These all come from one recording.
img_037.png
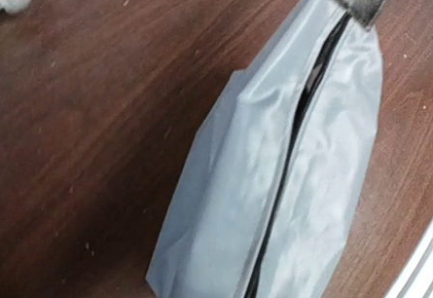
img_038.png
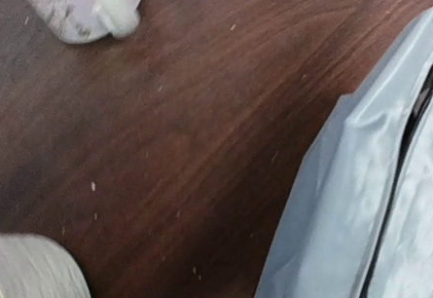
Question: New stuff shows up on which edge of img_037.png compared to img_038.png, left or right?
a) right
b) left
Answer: a)

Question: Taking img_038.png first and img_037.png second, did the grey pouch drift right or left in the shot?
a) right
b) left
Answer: b)

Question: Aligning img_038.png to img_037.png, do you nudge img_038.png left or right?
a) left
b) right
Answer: a)

